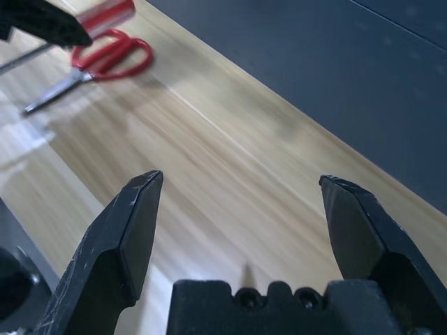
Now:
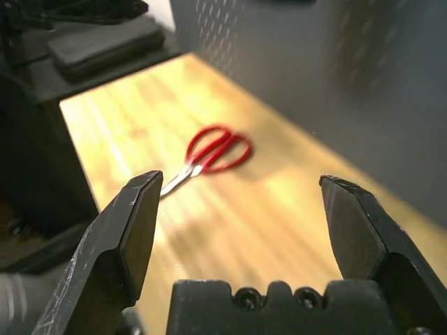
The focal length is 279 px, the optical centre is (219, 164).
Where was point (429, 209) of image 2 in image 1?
[316, 108]
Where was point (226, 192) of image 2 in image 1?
[125, 99]
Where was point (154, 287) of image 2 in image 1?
[41, 197]
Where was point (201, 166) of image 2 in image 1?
[92, 72]
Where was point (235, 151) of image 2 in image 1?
[133, 58]
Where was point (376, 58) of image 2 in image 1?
out of view
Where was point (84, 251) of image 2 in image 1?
on the gripper
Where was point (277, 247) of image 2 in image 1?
[184, 148]
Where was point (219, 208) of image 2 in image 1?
[118, 114]
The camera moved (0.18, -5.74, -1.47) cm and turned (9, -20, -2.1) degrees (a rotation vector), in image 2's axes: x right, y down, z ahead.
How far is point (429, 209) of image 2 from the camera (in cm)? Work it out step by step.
Same point in image 1: (316, 108)
Lens distortion: small
With the camera's turn undone = (316, 108) rotated by (-9, 20, 2.1) degrees = (444, 152)
Parallax in y = 152 − 209 = -57 px
Pixels from centre = 152 − 164 = -12 px
Depth = (focal length × move down − pixels from centre × move ahead) ÷ parallax = (279 × (-5.74) − (-12) × (-1.47)) ÷ (-57) = (-1601.46 − 17.64) ÷ (-57) = -1619.1 ÷ (-57) = 28.4 cm
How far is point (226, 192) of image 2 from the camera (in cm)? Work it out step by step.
Same point in image 1: (125, 99)
Lens distortion: small
With the camera's turn undone = (125, 99) rotated by (-9, 20, 2.1) degrees = (228, 145)
Parallax in y = 145 − 192 = -47 px
Pixels from centre = 145 − 164 = -19 px
Depth = (focal length × move down − pixels from centre × move ahead) ÷ parallax = (279 × (-5.74) − (-19) × (-1.47)) ÷ (-47) = (-1601.46 − 27.93) ÷ (-47) = -1629.39 ÷ (-47) = 34.7 cm
